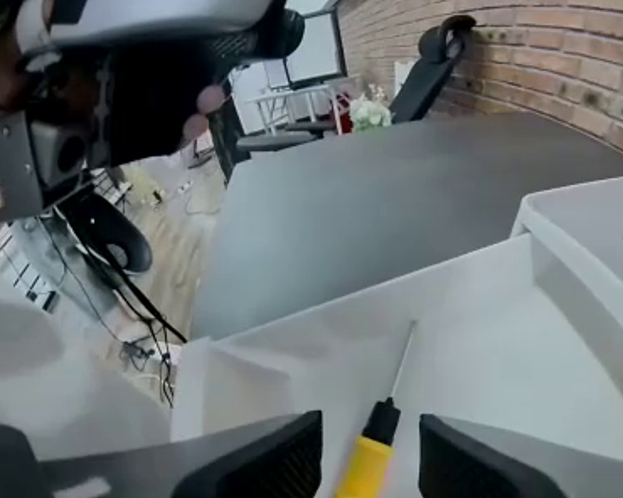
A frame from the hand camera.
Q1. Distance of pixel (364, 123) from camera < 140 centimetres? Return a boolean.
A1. true

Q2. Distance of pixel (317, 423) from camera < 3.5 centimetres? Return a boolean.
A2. false

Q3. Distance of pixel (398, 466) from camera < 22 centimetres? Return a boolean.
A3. true

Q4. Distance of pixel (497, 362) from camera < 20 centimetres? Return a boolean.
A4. true

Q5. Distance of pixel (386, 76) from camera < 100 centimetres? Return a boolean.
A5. false

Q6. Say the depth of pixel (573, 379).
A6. about 3.1 inches

